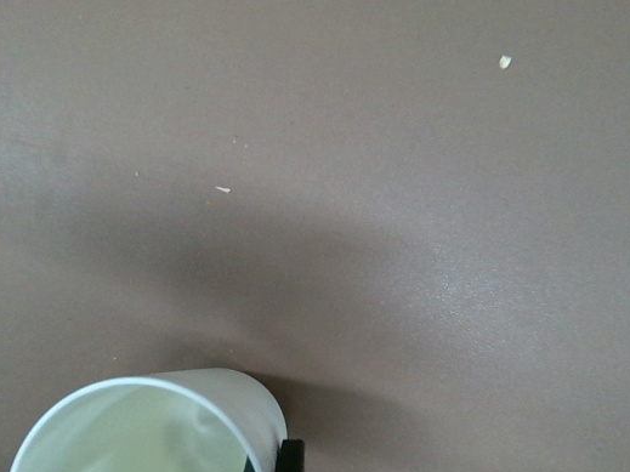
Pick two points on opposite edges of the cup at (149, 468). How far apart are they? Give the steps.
Real size ≈ 7.9 cm
Edges: (12, 466), (273, 471)
Size in pixels = sqrt((273 - 12)^2 + (471 - 466)^2) = 261 px
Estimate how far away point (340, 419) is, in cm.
20.0
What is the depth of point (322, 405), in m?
0.201
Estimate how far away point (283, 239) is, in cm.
19.8
